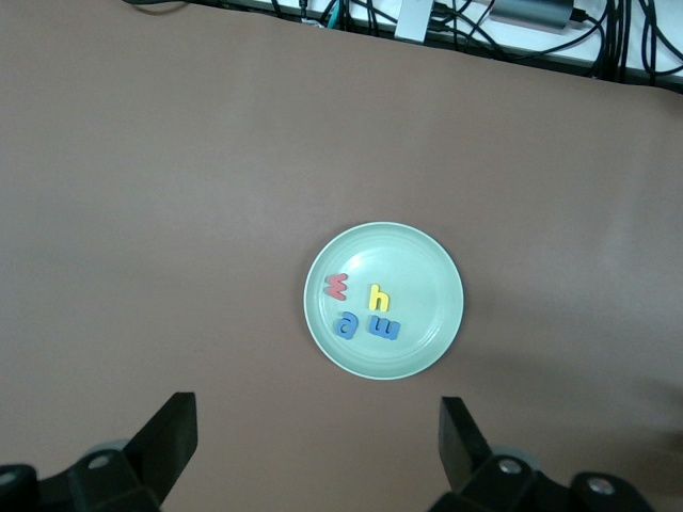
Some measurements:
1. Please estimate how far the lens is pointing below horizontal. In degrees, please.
roughly 85°
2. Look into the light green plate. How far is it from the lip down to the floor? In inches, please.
roughly 0.8 inches
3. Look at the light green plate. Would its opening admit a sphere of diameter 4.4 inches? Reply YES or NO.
YES
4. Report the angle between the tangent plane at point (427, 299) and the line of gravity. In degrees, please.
roughly 86°
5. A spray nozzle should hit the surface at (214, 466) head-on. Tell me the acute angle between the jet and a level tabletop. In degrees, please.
roughly 90°
